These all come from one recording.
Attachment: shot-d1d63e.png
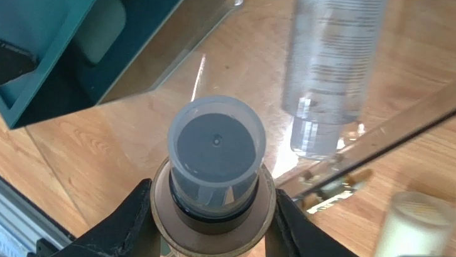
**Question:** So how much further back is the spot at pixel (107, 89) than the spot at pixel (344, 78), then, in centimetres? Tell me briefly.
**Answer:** The spot at pixel (107, 89) is 13.7 cm farther back.

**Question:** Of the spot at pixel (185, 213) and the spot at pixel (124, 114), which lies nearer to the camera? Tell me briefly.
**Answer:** The closer one is the spot at pixel (185, 213).

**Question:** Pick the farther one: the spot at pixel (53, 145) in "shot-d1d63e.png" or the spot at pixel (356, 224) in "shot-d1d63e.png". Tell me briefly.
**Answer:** The spot at pixel (53, 145) in "shot-d1d63e.png" is deeper.

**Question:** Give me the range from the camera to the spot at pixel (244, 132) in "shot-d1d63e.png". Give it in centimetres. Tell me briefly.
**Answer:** Roughly 9.1 cm from the viewpoint.

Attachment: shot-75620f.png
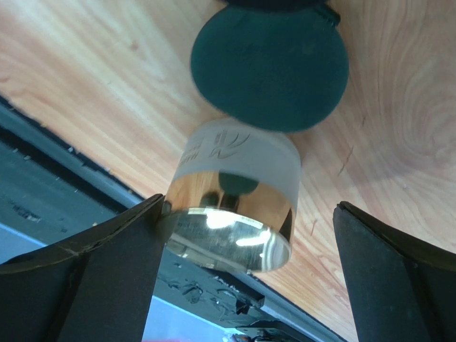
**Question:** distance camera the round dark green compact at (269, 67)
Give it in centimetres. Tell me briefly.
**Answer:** The round dark green compact at (269, 67) sits about 9.8 cm away.

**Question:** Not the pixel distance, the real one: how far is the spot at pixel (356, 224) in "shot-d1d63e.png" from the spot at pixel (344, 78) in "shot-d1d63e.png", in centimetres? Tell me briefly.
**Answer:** It comes to 18.1 cm.

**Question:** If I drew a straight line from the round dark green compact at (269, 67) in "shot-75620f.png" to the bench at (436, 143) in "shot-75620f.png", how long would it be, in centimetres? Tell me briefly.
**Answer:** Somewhere around 7.7 cm.

